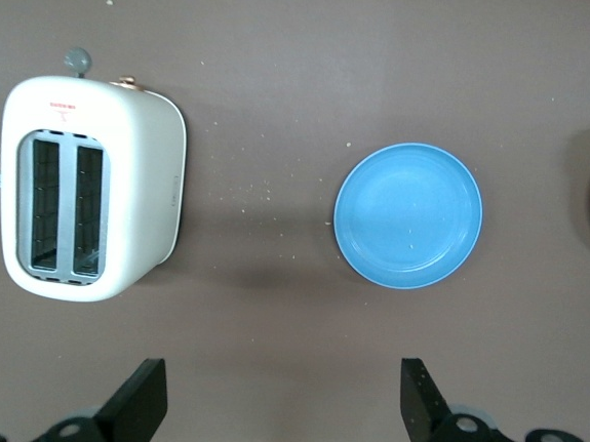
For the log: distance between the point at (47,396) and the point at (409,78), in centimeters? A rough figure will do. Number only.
71
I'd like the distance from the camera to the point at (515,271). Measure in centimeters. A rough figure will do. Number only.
56
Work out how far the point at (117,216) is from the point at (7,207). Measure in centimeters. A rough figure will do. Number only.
11
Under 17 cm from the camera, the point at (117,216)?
No
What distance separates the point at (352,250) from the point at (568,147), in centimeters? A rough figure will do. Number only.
33
